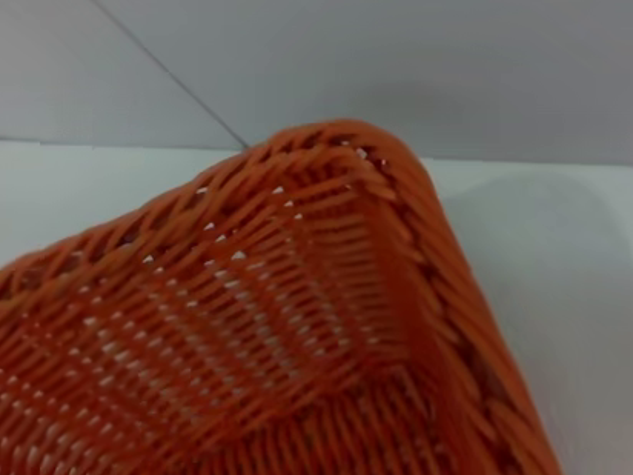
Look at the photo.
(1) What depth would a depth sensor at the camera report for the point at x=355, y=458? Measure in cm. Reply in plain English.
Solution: Roughly 34.4 centimetres from the viewpoint.
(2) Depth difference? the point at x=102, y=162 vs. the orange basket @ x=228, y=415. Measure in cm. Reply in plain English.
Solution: About 9.4 centimetres.
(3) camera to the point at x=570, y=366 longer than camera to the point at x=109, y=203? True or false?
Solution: false
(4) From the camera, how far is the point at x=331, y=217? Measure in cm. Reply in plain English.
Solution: 30.7 centimetres or so.
